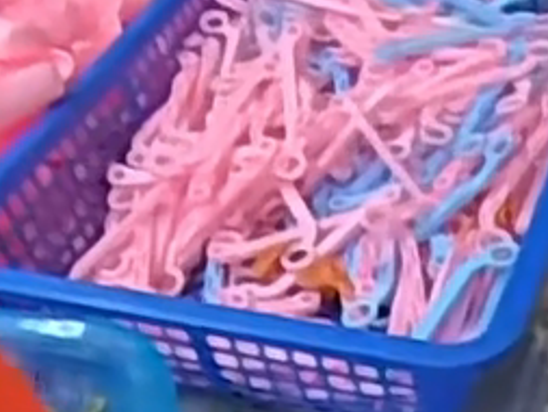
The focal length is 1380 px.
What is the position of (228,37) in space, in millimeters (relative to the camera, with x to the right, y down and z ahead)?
(-21, -77, 634)

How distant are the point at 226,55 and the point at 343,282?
15.8 cm

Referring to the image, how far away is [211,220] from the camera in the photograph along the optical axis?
548 mm

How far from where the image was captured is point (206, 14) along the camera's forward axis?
630 mm

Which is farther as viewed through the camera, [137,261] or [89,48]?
[89,48]

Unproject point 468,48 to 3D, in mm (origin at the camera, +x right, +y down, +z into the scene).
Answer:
(81, -65, 569)

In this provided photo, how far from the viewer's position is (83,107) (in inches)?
22.14

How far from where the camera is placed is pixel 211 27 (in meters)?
0.63

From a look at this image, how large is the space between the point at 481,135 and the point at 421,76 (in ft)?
0.14

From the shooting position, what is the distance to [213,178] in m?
0.55

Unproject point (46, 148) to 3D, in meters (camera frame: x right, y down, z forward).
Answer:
(-0.088, -0.022, 0.539)

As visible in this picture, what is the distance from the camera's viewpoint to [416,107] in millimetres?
551

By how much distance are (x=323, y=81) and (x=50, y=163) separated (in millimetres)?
132

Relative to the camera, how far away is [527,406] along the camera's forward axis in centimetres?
47.9

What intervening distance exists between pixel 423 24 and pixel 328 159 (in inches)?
3.07

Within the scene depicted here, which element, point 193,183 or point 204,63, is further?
point 204,63

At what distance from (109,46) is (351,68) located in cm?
10.6

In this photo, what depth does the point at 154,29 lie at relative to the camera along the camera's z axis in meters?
0.61

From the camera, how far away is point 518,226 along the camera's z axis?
0.52 m

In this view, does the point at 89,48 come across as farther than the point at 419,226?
Yes

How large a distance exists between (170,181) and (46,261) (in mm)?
60
